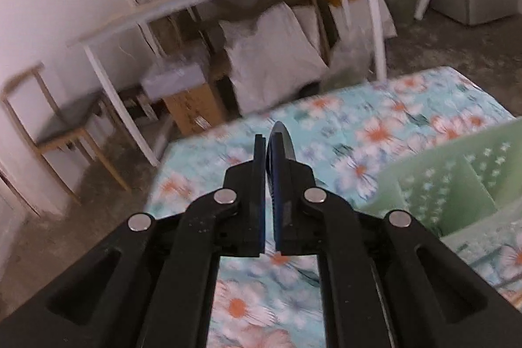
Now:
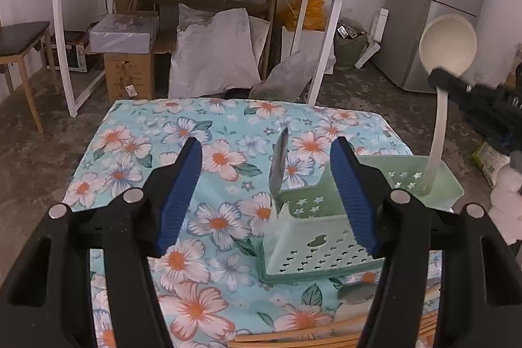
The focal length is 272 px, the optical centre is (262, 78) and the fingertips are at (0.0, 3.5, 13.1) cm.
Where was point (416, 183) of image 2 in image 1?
[505, 155]
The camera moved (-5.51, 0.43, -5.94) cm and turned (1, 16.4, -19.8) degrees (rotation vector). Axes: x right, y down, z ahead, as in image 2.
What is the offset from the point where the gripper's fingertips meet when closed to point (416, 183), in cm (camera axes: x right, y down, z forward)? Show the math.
In image 1: (505, 155)
Lens distortion: too large to triangulate
Depth ~ 24.3 cm
Right of the camera ~ 16.6 cm
Down from the camera ~ 11.3 cm
Offset = (right, down, depth) - fingertips = (16.6, 11.3, 24.3) - (0.0, 3.5, 13.1) = (16.6, 7.8, 11.2) cm
Between the fingers? no
